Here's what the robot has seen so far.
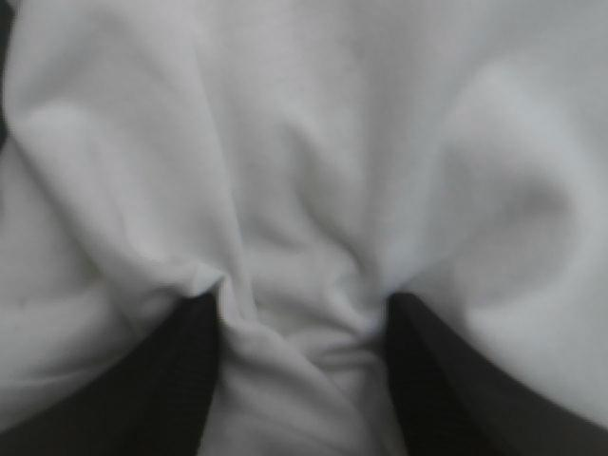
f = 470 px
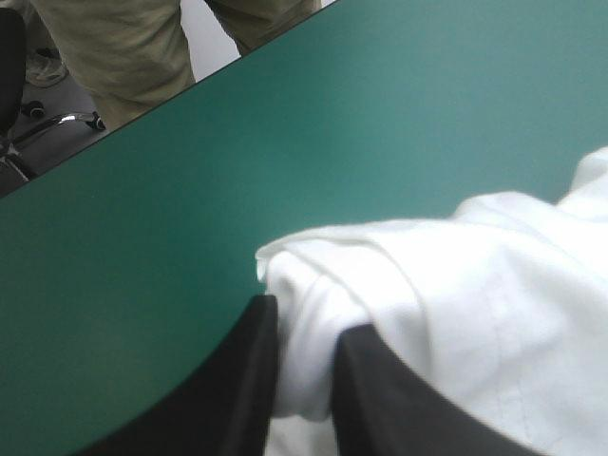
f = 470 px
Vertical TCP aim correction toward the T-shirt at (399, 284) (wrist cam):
Up
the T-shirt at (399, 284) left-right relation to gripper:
Right
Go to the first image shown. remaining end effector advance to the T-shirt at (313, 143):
1.0 centimetres
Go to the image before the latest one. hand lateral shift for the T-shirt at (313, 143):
0.2 centimetres right
